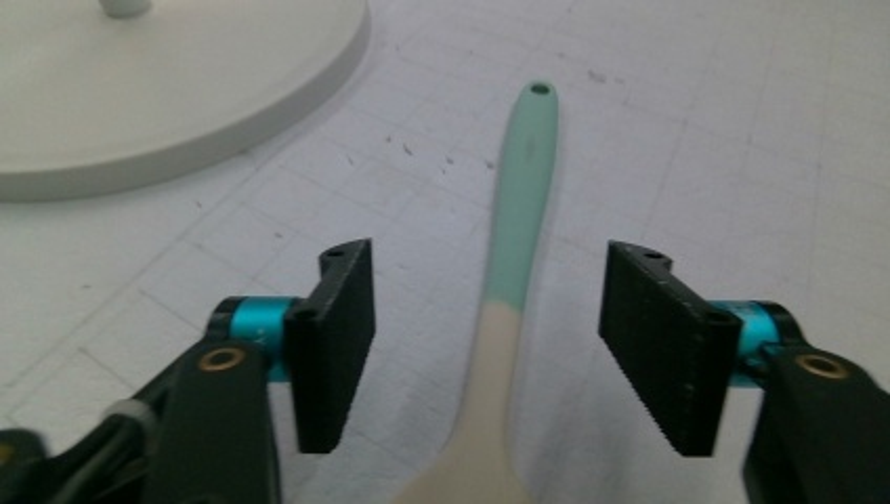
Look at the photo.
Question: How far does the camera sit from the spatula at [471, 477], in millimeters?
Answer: It's roughly 104 millimeters from the lens.

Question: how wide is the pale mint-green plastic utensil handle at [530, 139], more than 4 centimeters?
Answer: no

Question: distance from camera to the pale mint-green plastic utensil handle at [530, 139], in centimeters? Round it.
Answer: Estimated at 17 centimeters.

